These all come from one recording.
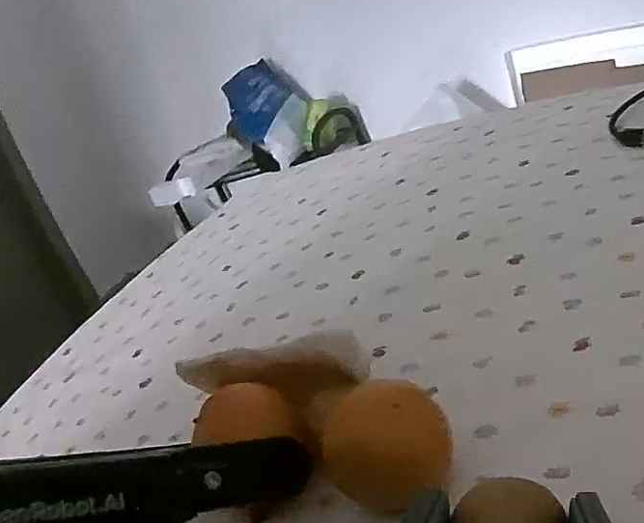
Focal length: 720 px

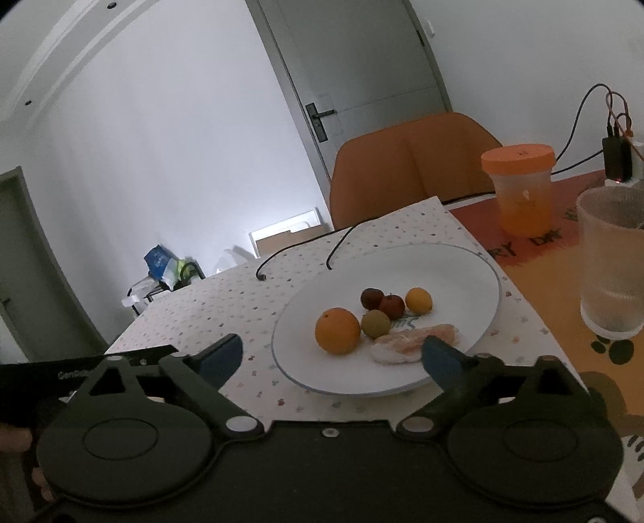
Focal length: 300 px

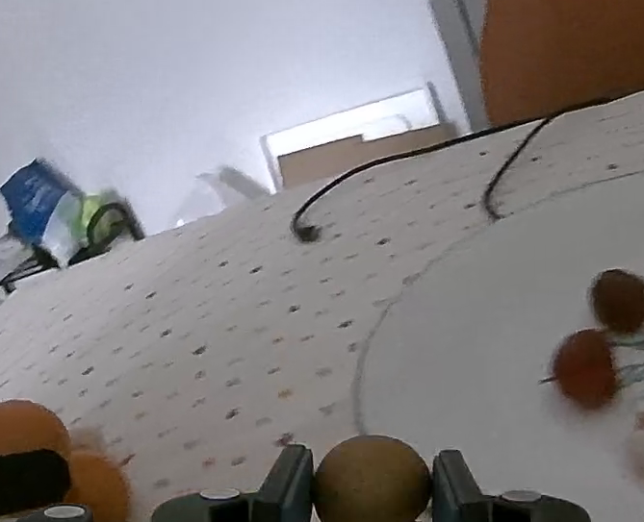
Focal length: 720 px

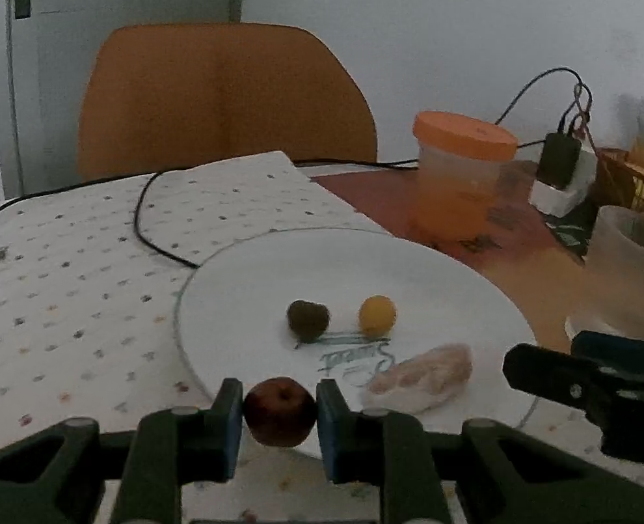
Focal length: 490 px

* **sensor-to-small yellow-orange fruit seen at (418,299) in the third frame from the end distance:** 0.265m.
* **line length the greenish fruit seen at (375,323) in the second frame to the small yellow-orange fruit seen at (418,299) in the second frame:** 0.047m.
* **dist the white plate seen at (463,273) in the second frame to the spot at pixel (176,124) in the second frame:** 1.930m.
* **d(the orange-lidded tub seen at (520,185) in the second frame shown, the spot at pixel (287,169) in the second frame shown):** 1.541m.
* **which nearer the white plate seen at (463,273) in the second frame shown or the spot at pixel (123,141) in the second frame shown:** The white plate seen at (463,273) in the second frame shown.
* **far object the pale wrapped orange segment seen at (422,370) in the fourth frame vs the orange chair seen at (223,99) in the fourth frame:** The orange chair.
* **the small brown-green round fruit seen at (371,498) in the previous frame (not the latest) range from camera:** 0.124m.
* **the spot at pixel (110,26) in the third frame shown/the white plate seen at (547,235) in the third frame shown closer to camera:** The white plate seen at (547,235) in the third frame shown.
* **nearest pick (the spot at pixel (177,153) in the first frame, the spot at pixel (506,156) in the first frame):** The spot at pixel (506,156) in the first frame.
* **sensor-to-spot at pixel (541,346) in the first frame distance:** 0.242m.
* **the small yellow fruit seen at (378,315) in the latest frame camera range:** 0.294m.
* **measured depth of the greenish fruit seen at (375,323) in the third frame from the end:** 0.251m.
